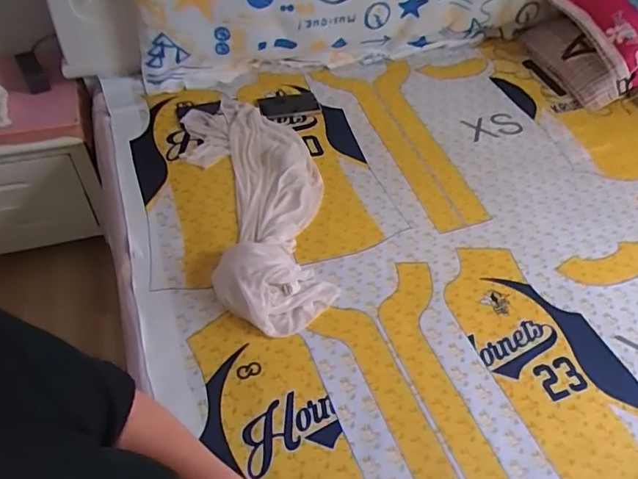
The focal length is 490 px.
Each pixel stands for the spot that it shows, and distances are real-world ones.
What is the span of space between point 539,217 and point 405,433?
0.63m

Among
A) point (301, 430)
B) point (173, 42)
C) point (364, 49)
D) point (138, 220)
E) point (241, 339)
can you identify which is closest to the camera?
point (301, 430)

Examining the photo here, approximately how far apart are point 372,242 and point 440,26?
822mm

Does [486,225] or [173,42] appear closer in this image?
[486,225]

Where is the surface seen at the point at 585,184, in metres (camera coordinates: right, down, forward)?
(0.674, -0.140, 1.229)

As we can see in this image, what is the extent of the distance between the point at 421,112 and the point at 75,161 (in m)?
0.98

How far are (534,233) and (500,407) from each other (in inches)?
17.30

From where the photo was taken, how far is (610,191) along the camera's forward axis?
47.81 inches

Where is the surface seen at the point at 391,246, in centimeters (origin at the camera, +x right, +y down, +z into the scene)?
(15.9, 1.5, 106.1)

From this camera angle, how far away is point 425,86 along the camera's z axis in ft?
4.65

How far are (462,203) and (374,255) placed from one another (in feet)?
0.91

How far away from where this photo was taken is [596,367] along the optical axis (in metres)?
0.91

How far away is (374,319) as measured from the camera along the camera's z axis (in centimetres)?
94.0

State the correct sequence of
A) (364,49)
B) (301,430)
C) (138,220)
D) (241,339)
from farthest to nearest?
(364,49) > (138,220) > (241,339) > (301,430)

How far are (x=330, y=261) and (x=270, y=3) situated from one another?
0.73 meters

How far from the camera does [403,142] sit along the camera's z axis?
127.1 centimetres

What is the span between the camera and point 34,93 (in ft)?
4.61

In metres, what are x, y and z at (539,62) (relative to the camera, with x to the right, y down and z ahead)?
(0.703, -0.564, 1.547)

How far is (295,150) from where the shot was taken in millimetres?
1219

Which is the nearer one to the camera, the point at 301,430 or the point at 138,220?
the point at 301,430

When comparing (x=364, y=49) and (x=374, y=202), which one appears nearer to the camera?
(x=374, y=202)

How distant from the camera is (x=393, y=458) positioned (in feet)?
2.54

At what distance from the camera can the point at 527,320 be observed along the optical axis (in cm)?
95.5
